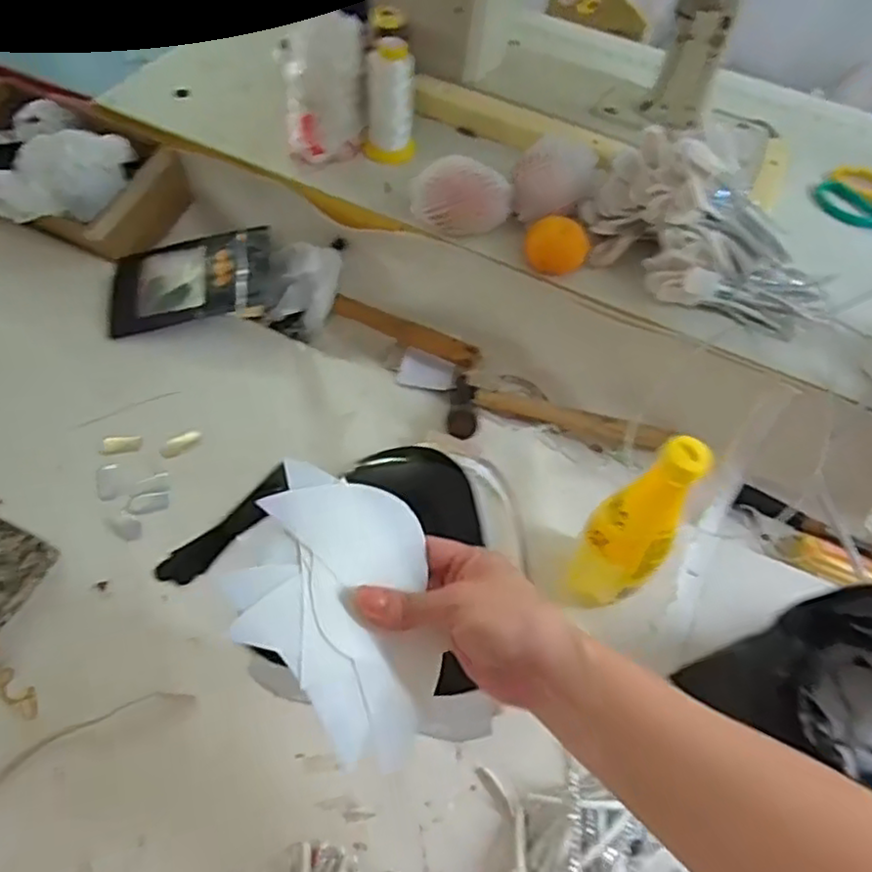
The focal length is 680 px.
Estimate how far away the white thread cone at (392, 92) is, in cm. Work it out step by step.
Edges: (388, 36), (388, 163)
True size ≈ 14.3 cm
Size in pixels = 163 - 36 = 127 px
Distance from the camera = focal length × true size / size in pixels = 680 × 14.3 / 127 = 76.6 cm
